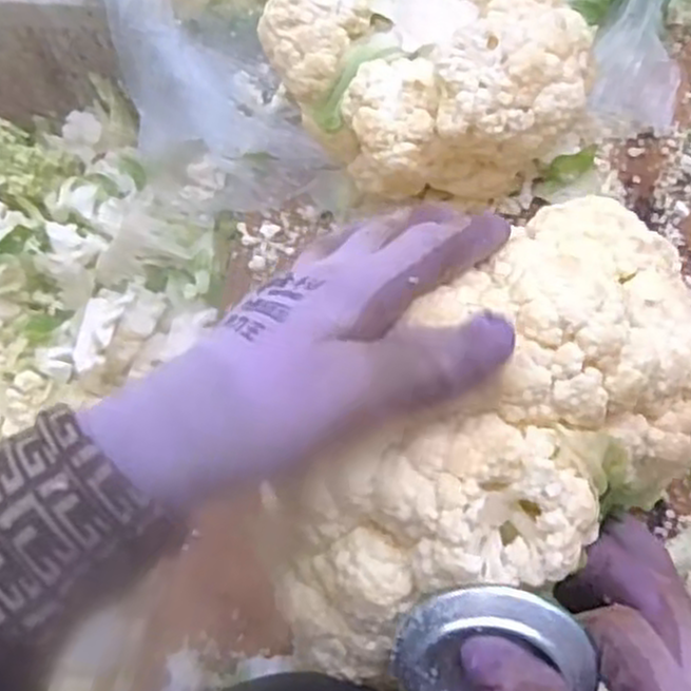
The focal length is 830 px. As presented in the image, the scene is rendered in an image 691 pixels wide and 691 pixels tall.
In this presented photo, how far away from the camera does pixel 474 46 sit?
420 mm

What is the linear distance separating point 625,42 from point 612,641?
0.414m

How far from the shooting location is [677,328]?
0.281 m

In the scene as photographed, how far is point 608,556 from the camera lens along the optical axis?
0.933 feet

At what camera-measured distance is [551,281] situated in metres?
0.266

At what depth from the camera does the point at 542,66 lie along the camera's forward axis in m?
0.403

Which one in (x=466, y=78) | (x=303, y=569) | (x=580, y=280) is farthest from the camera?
(x=466, y=78)

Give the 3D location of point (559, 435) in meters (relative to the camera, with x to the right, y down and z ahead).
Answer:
(0.068, 0.028, 0.260)

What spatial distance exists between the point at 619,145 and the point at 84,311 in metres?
0.406

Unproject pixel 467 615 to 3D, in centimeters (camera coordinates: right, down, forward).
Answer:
(3.8, 8.2, 25.9)

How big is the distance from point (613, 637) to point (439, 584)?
0.055 metres

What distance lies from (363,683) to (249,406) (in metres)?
0.127

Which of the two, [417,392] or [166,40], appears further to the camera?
[166,40]

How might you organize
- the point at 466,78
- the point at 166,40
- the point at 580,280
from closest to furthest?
the point at 580,280, the point at 466,78, the point at 166,40

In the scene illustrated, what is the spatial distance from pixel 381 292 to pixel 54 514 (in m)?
0.113

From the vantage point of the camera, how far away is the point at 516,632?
25.6 centimetres

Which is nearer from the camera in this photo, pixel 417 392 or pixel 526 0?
pixel 417 392

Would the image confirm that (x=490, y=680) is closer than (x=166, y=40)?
Yes

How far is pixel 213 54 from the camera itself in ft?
2.055

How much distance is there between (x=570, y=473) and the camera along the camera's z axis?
0.860 ft

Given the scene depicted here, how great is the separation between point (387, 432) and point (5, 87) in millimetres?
730

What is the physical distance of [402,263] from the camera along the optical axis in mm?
271

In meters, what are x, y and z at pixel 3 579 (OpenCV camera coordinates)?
(-0.090, 0.061, 0.233)
